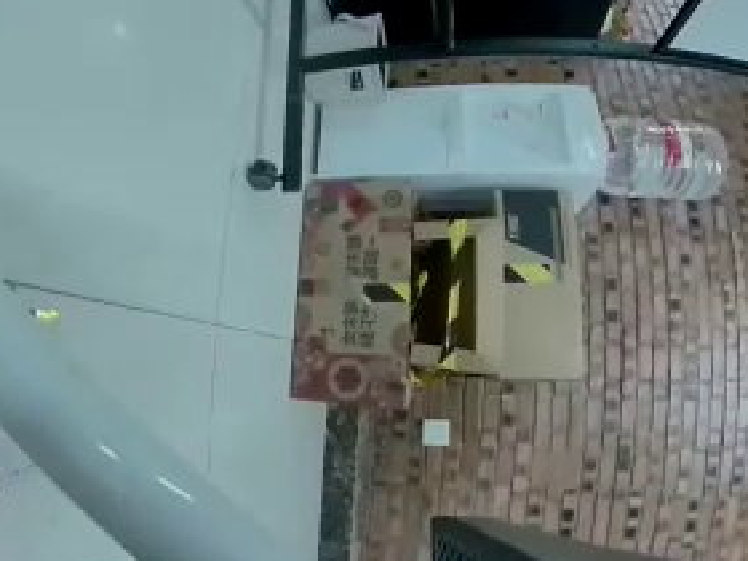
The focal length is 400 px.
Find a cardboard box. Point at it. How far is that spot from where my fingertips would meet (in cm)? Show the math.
Where the fingertips would meet: at (352, 511), depth ≈ 11.0 cm
Cardboard box: at (353, 252), depth ≈ 104.2 cm
Forward = object depth - fingertip depth = 104.2 - 11.0 = 93.2 cm
Right of the fingertips ≈ 6.7 cm
Down from the fingertips ≈ -24.7 cm
Straight-line distance = √(forward² + right² + down²) = √(93.2² + 6.7² + (-24.7)²) = 96.6 cm
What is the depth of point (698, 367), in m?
1.11
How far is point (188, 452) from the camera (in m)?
0.60
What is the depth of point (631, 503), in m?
1.13
